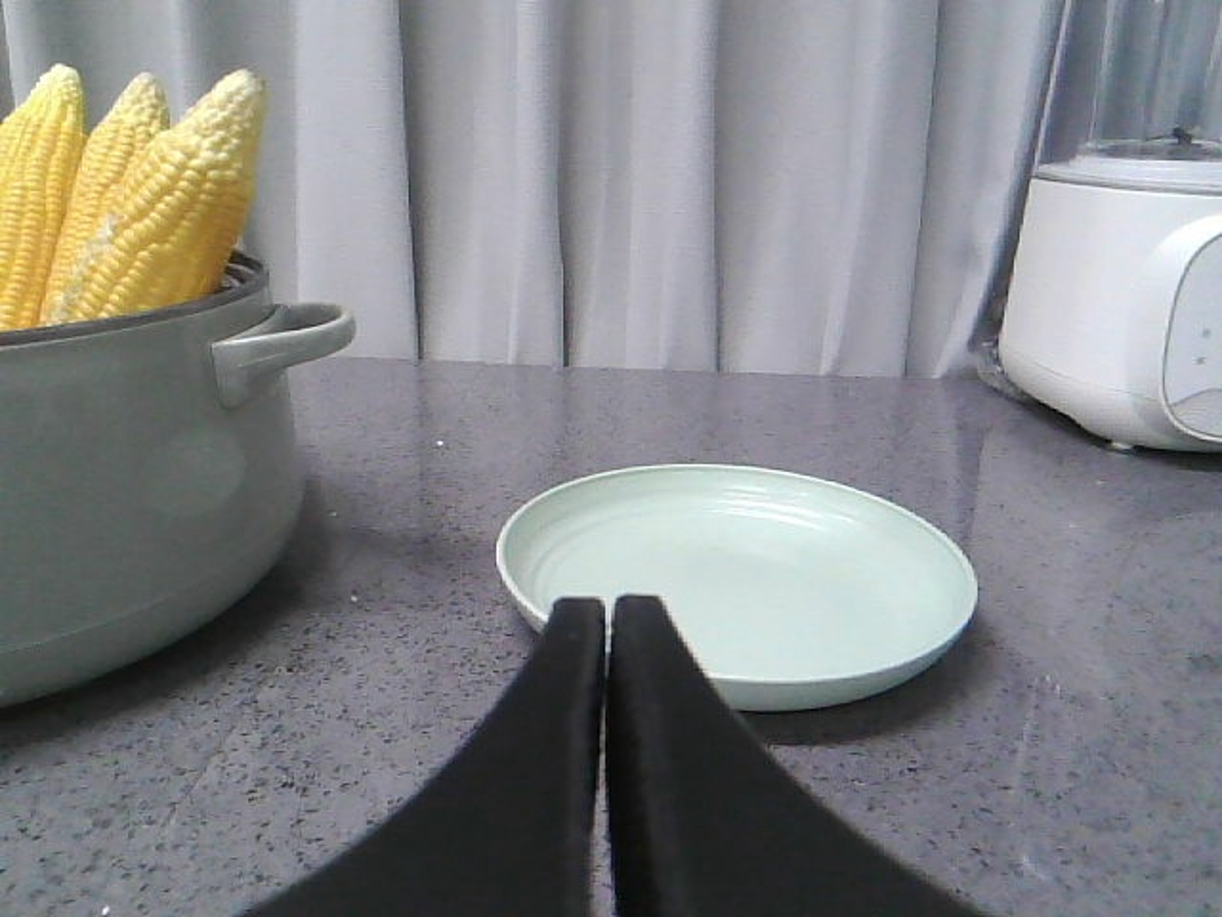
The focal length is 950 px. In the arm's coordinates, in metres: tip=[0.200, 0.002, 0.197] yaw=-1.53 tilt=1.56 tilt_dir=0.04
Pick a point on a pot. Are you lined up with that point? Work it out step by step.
Pot: pixel (132, 495)
Spot straight below the gripper: below the image
Offset right in the image ≈ -0.156 m
Offset up in the image ≈ 0.185 m
Image right, in the arm's axes = (cos(yaw), sin(yaw)) = (cos(-1.53), sin(-1.53)) = (0.041, -0.999)
Image up, in the arm's axes = (-sin(yaw), cos(yaw)) = (0.999, 0.041)
Move = offset right × image right + offset up × image up = -0.156 × (0.041, -0.999) + 0.185 × (0.999, 0.041) = (0.178, 0.163) m
Target = tip + move = (0.200, 0.002) + (0.178, 0.163) = (0.378, 0.165) m
Length of the move = √(0.178² + 0.163²) = 0.241 m
Lined up (within 0.02 m)? 0.241 ≥ 0.02, so no
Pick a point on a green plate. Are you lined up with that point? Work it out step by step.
Green plate: pixel (766, 572)
Spot straight below the gripper: below the image
Offset right in the image ≈ 0.075 m
Offset up in the image ≈ 0.274 m
Image right, in the arm's axes = (cos(yaw), sin(yaw)) = (cos(-1.53), sin(-1.53)) = (0.041, -0.999)
Image up, in the arm's axes = (-sin(yaw), cos(yaw)) = (0.999, 0.041)
Move = offset right × image right + offset up × image up = 0.075 × (0.041, -0.999) + 0.274 × (0.999, 0.041) = (0.277, -0.064) m
Target = tip + move = (0.200, 0.002) + (0.277, -0.064) = (0.477, -0.062) m
Length of the move = √(0.277² + (-0.064)²) = 0.284 m
Lined up (within 0.02 m)? 0.284 ≥ 0.02, so no
